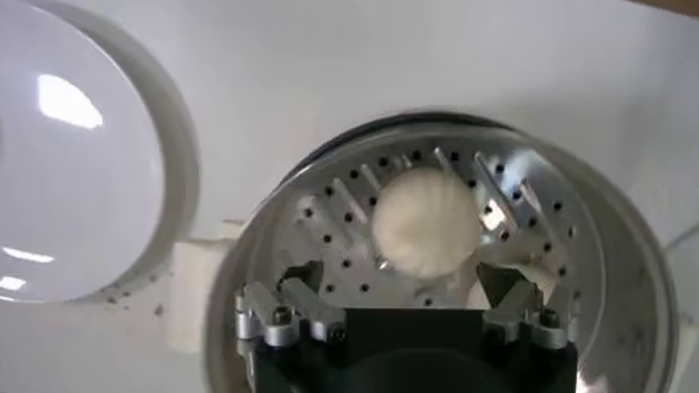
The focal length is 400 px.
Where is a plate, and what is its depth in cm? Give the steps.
Pixel: (73, 149)
Opposite edges: (74, 27), (74, 297)
Size in pixels = 297 - 27 = 270 px
Real size ≈ 29.1 cm
Distance from the camera = focal length × real size / size in pixels = 400 × 29.1 / 270 = 43.1 cm
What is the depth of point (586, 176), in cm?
22.8
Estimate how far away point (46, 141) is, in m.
0.43
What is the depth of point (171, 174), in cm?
44.5
